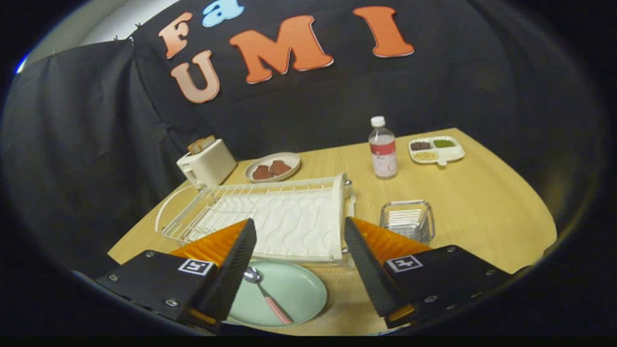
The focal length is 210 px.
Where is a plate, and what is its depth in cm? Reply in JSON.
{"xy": [290, 158], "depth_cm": 71.8}
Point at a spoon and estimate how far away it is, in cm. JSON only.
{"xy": [254, 276], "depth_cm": 28.8}
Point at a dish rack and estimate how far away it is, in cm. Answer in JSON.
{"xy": [296, 210], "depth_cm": 44.5}
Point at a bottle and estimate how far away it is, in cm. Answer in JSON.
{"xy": [380, 139], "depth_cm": 41.6}
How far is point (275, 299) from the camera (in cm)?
24.1
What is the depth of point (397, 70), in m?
0.618
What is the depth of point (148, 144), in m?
0.933
